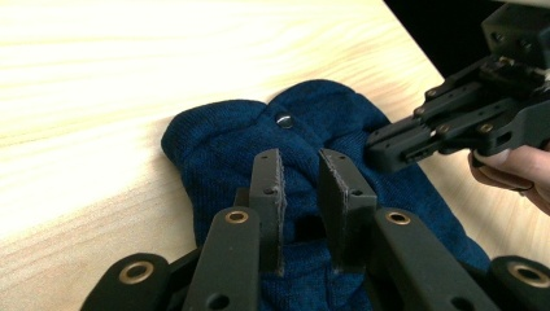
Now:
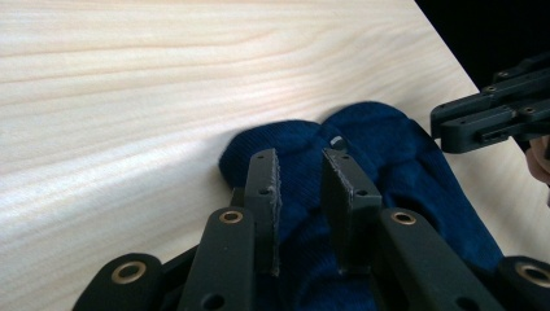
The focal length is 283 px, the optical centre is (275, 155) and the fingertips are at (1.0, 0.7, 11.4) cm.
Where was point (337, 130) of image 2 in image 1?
[283, 107]
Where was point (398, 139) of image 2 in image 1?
[344, 112]
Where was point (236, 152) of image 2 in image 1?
[175, 130]
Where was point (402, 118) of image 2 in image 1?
[349, 93]
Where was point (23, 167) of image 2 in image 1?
out of view
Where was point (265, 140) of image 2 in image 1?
[204, 118]
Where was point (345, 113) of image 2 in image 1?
[292, 92]
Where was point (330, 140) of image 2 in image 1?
[276, 118]
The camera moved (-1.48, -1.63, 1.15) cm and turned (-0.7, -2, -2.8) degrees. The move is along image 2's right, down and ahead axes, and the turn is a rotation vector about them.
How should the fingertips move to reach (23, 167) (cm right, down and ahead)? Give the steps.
Same point in image 1: out of view, so can't triangulate
Depth ~ 10.9 cm
Right of the camera = (x - centre x) * depth / focal length = (23 - 275) * 10.9 / 283 = -9.7 cm
Down from the camera = (y - centre y) * depth / focal length = (167 - 155) * 10.9 / 283 = 0.5 cm
From the fingertips = (right, down, depth) - fingertips = (-9.7, 0.5, 10.9) - (1.0, 0.7, 11.4) = (-10.7, -0.2, -0.5) cm
Between the fingers? no
